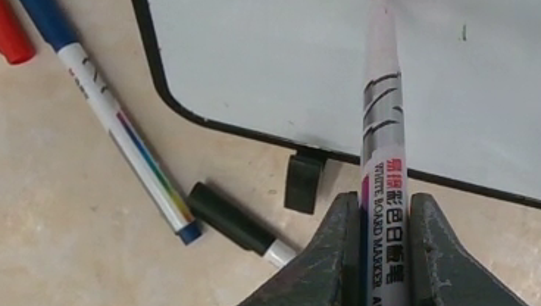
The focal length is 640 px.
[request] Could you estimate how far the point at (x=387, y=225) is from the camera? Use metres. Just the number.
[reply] 0.116
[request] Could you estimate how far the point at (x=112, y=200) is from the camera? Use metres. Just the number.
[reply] 0.307
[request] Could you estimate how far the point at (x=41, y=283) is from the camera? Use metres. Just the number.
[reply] 0.319
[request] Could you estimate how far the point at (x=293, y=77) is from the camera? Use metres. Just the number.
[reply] 0.232
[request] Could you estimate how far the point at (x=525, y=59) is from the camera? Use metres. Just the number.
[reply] 0.189
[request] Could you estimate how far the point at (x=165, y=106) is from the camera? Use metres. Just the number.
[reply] 0.297
